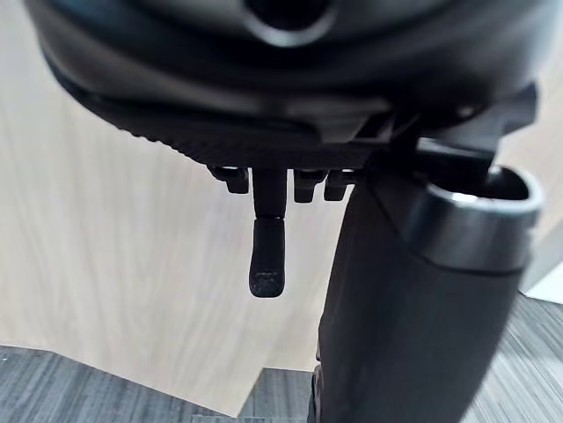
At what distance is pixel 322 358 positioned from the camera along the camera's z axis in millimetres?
68

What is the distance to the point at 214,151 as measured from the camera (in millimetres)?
64

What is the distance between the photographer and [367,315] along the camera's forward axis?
0.052 meters

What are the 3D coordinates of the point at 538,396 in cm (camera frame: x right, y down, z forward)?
(88.9, 61.1, 91.7)

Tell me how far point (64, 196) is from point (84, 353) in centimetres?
40.6

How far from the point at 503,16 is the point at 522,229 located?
2.9 cm

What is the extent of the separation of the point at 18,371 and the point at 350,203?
2.619 ft

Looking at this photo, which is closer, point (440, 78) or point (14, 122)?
point (440, 78)

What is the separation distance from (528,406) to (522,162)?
3.231 feet

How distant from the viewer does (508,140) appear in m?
0.348

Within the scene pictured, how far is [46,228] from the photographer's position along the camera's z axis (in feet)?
1.256

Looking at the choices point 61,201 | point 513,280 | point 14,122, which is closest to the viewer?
point 513,280

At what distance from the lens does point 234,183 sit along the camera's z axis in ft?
0.444

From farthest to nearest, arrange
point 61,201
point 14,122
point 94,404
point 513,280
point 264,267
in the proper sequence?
point 94,404 → point 61,201 → point 14,122 → point 264,267 → point 513,280

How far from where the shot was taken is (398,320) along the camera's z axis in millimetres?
46

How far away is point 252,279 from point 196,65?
0.349 feet

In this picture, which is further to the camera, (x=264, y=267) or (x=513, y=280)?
(x=264, y=267)

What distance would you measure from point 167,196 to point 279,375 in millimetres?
551

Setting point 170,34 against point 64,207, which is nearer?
point 170,34

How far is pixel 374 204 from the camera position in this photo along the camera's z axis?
0.050 metres

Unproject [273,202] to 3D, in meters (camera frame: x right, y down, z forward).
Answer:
(-0.010, -0.013, 0.142)

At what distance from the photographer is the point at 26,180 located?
331mm

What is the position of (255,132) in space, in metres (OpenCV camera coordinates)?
(-0.007, -0.018, 0.051)
